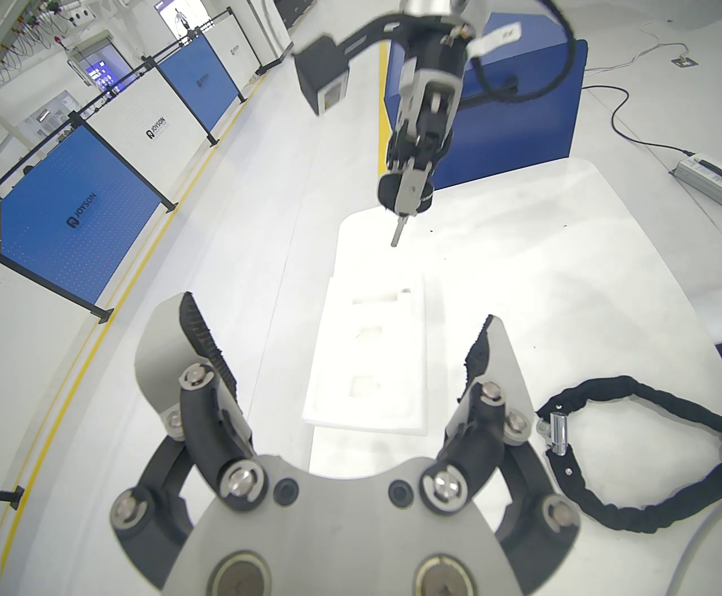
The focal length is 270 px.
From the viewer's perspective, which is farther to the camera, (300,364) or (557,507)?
(300,364)

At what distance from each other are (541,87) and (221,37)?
5.724 m

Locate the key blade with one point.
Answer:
(398, 231)

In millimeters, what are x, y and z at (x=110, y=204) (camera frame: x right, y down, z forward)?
(-2292, -962, 2502)

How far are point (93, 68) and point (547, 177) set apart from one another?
520.2cm

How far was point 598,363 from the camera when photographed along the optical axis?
0.365 m

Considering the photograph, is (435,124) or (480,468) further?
(435,124)

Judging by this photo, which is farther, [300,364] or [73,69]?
[73,69]

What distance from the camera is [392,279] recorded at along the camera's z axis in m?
0.552

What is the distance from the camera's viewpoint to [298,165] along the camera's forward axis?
2.409m

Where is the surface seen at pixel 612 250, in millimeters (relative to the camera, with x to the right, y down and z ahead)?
(462, -90, 438)

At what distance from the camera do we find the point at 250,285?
5.810 ft

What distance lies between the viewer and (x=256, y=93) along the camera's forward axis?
4487mm

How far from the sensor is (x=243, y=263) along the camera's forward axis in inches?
75.73

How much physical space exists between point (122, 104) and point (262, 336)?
126.89 inches

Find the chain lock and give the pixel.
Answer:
(620,446)

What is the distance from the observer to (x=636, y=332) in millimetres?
364

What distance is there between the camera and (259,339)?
1.484 meters

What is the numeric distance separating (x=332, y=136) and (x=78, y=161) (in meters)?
2.341
